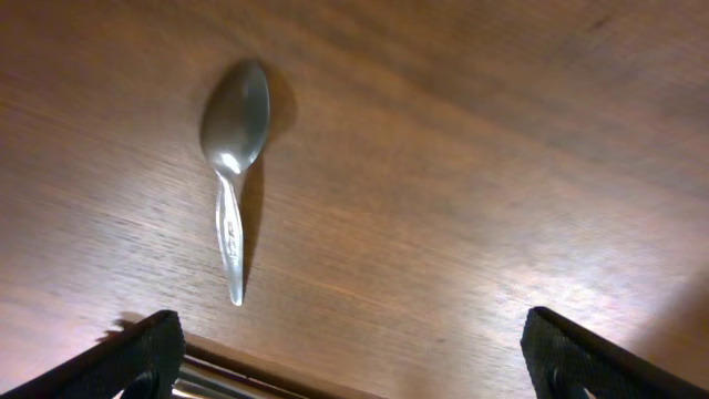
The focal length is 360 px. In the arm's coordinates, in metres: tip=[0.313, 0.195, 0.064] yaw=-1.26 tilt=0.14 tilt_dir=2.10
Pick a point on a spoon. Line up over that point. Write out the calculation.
Spoon: pixel (237, 114)
Where the gripper would land: (376, 200)
Error right in the image ≈ -0.054 m
Error up in the image ≈ 0.039 m
Image right, in the arm's axes = (cos(yaw), sin(yaw)) = (cos(-1.26), sin(-1.26)) = (0.306, -0.952)
Image up, in the arm's axes = (-sin(yaw), cos(yaw)) = (0.952, 0.306)
Move = error right × image right + error up × image up = -0.054 × (0.306, -0.952) + 0.039 × (0.952, 0.306) = (0.021, 0.063) m
Target = tip + move = (0.313, 0.195) + (0.021, 0.063) = (0.334, 0.258) m
Distance to move = √(0.021² + 0.063²) = 0.066 m
Lined up before the move (within 0.02 m)? 0.066 ≥ 0.02, so no
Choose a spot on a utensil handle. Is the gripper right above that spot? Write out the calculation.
Utensil handle: pixel (229, 233)
Where the gripper would land: (376, 200)
Error right in the image ≈ -0.067 m
Error up in the image ≈ -0.017 m
Image right, in the arm's axes = (cos(yaw), sin(yaw)) = (cos(-1.26), sin(-1.26)) = (0.306, -0.952)
Image up, in the arm's axes = (-sin(yaw), cos(yaw)) = (0.952, 0.306)
Move = error right × image right + error up × image up = -0.067 × (0.306, -0.952) + (-0.017) × (0.952, 0.306) = (-0.037, 0.059) m
Target = tip + move = (0.313, 0.195) + (-0.037, 0.059) = (0.276, 0.254) m
Distance to move = √((-0.037)² + 0.059²) = 0.070 m
Lined up (within 0.02 m)? 0.070 ≥ 0.02, so no
